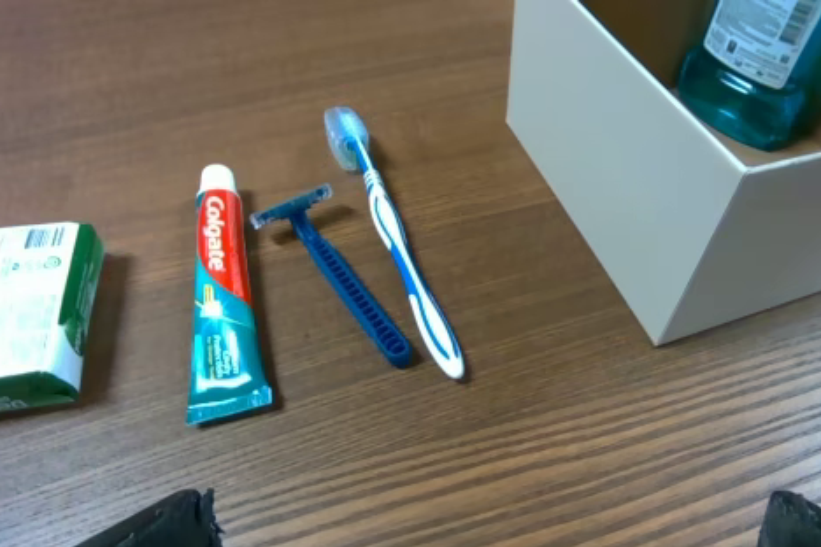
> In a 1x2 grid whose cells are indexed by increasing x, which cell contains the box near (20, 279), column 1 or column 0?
column 0
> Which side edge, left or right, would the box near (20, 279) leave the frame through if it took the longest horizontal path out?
right
